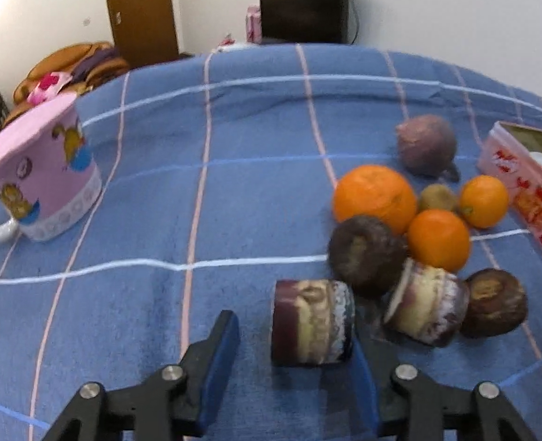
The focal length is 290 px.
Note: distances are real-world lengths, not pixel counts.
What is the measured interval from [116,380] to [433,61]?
1.264ft

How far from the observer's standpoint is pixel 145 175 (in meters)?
0.210

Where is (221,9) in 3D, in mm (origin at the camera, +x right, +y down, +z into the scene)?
(-533, -2156, 2304)

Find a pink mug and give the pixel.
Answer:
[39, 181]

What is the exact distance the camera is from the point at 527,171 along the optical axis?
0.497 ft

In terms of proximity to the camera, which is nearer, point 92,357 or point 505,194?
point 92,357

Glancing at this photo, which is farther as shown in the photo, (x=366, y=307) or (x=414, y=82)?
(x=414, y=82)

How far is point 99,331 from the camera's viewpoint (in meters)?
0.117

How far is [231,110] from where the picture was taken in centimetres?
24.0

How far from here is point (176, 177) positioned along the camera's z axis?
0.663 feet

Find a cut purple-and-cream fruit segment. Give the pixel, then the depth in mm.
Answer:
(312, 323), 94 mm

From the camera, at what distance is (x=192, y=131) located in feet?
0.780

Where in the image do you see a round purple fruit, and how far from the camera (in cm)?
[426,144], 17.3 cm

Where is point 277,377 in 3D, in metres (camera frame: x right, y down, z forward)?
(0.002, 0.063, 0.104)

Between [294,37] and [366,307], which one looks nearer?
[366,307]

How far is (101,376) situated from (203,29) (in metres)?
3.663

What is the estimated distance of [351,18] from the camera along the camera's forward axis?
1.252 m

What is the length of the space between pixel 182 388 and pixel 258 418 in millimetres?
42

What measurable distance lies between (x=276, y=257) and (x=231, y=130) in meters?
0.134

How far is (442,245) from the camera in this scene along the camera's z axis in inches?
4.64
